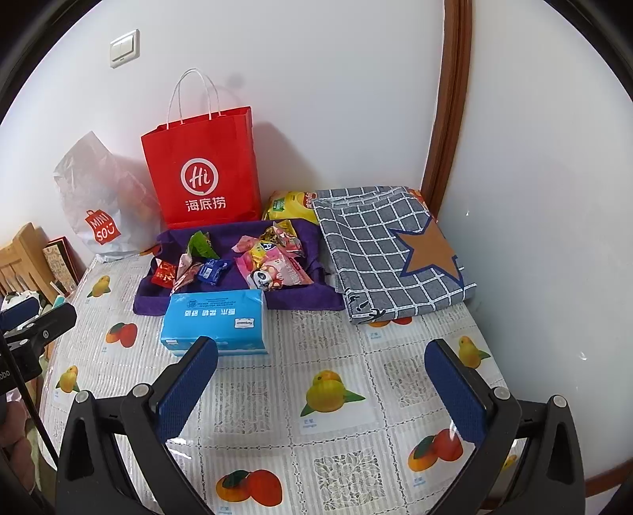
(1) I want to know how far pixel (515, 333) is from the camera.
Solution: Roughly 37.9 centimetres.
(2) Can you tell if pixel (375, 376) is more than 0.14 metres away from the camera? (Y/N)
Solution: Y.
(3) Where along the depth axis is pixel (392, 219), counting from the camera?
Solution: That's 52.6 centimetres.
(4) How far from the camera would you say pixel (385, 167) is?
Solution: About 60.2 centimetres.
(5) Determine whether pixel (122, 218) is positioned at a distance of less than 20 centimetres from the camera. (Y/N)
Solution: N.
